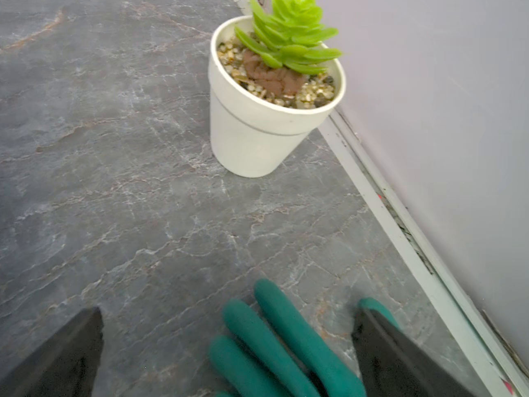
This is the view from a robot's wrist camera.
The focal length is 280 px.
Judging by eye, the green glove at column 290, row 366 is 0.146 m from the camera.
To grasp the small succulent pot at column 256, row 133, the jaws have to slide right.
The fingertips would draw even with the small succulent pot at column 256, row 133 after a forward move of 0.109 m.
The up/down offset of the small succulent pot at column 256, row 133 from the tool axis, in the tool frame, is 0.030 m up.
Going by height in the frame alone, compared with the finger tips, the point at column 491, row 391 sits lower.
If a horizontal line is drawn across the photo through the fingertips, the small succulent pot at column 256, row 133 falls above it.
